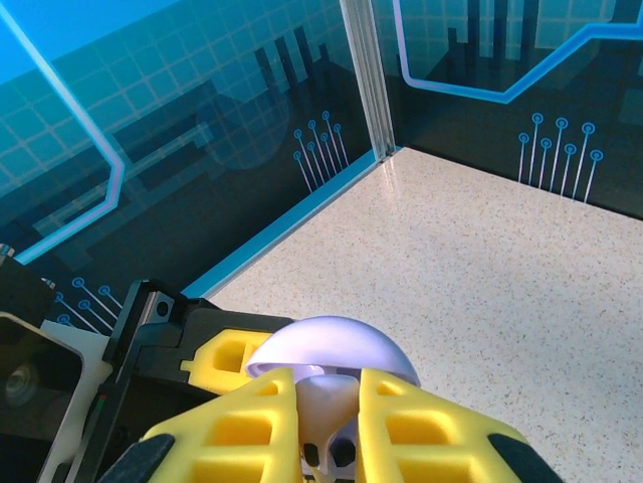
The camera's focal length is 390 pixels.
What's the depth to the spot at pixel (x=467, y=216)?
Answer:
668mm
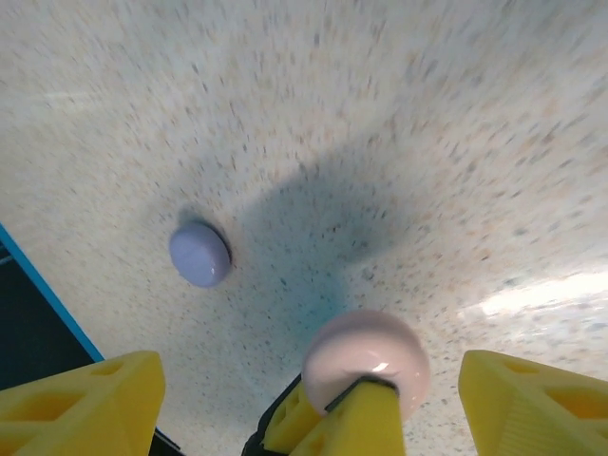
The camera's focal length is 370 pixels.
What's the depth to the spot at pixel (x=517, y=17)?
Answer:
130mm
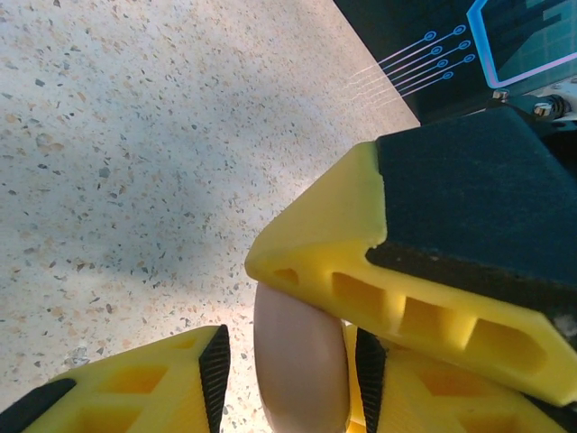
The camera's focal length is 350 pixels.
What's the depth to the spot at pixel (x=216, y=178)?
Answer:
197mm
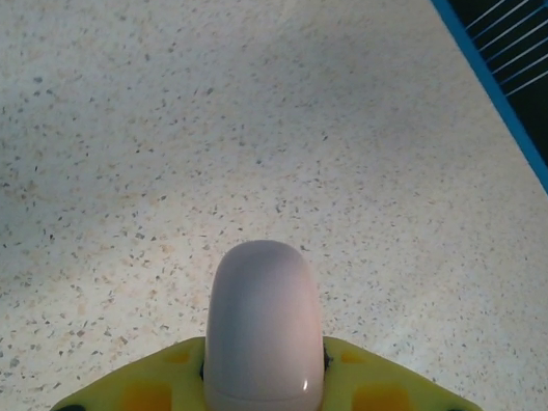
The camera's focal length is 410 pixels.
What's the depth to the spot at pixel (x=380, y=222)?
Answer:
333mm
